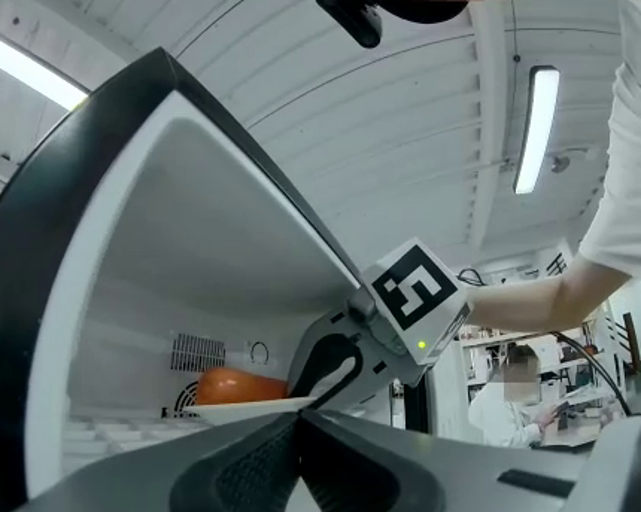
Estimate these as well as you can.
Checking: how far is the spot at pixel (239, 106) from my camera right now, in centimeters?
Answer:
148.4 cm
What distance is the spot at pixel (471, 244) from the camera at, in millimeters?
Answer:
2995 mm
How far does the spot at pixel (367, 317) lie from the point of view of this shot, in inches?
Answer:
7.6 in
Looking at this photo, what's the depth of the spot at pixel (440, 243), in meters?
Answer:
3.119 m
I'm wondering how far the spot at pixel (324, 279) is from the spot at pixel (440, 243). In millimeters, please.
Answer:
3363 mm
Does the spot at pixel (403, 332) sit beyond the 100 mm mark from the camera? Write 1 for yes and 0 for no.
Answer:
1
